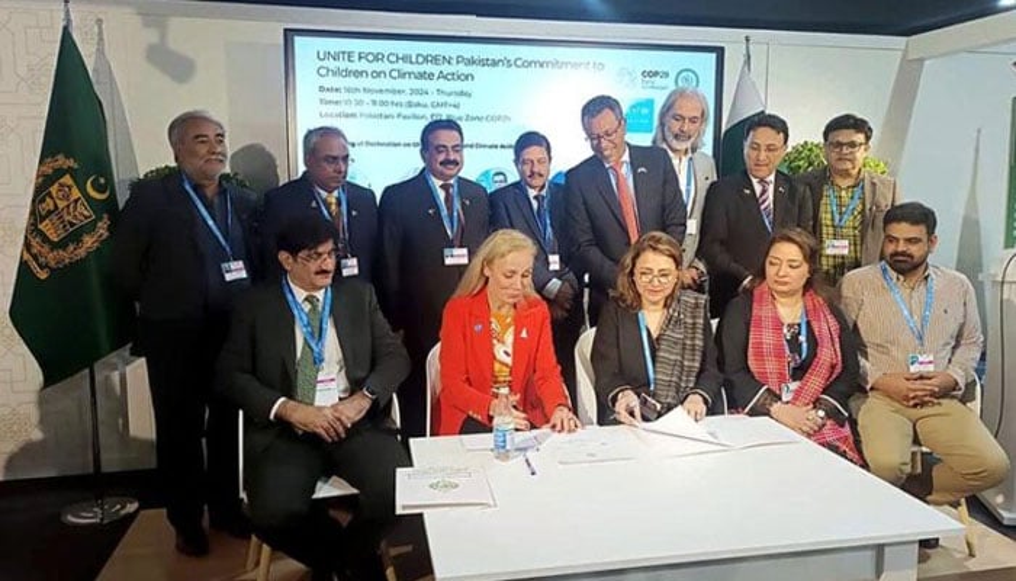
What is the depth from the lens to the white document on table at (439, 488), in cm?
194.3
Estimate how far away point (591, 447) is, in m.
2.28
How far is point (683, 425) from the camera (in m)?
2.41
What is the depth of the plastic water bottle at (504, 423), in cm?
221.3
